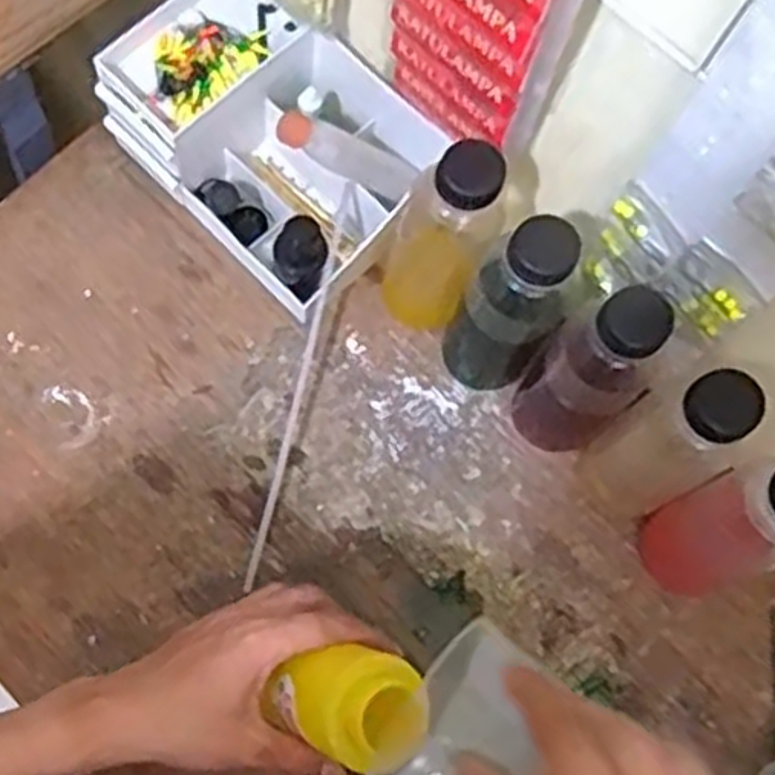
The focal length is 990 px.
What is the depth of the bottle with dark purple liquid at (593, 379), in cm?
65.8
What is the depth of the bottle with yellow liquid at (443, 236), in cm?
68.4
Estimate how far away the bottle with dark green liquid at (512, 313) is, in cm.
67.8
